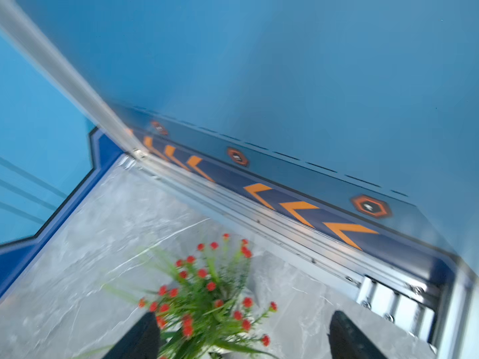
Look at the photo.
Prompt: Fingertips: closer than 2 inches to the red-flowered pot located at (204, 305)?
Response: no

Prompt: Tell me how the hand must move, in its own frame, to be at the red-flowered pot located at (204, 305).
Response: left: 1.6 inches, then down: 4.2 inches, then forward: 3.7 inches

